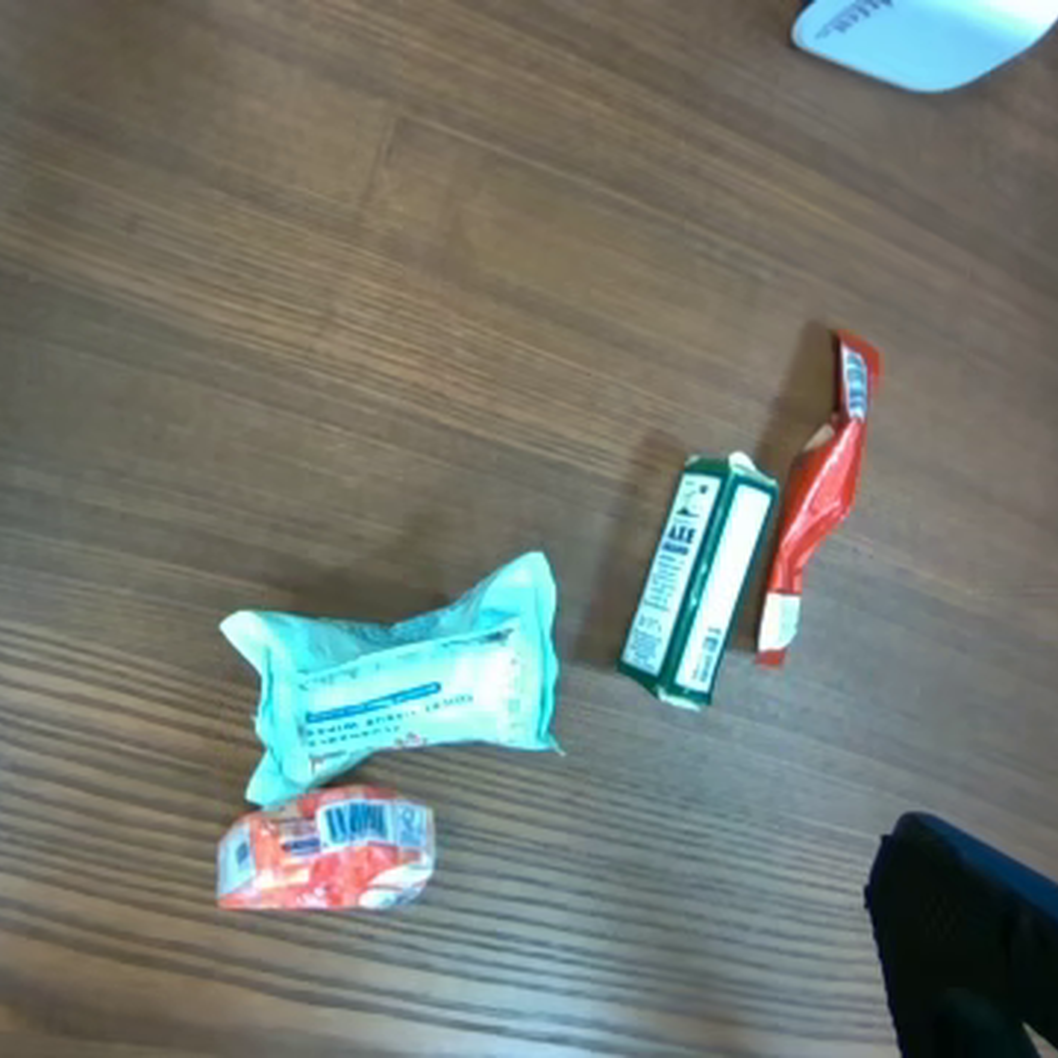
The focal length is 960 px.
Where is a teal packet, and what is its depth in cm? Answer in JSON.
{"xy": [445, 677], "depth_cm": 33.6}
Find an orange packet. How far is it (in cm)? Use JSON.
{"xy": [333, 853], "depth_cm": 33.0}
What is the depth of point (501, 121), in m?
0.365
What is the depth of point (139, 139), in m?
0.330
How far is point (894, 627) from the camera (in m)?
0.444
